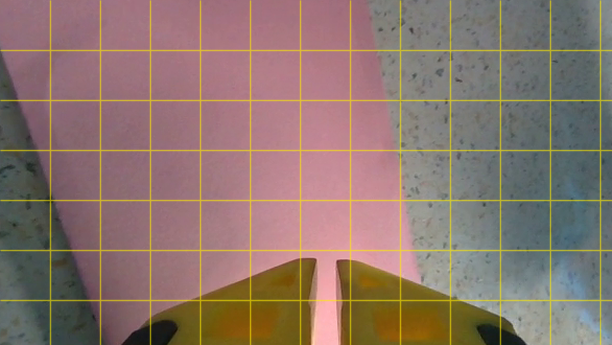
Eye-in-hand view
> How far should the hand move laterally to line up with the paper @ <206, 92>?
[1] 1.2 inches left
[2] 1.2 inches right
1
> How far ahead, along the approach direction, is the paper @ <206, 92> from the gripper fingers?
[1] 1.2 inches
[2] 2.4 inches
1
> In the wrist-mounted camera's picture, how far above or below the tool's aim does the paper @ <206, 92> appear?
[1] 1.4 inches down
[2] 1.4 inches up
2
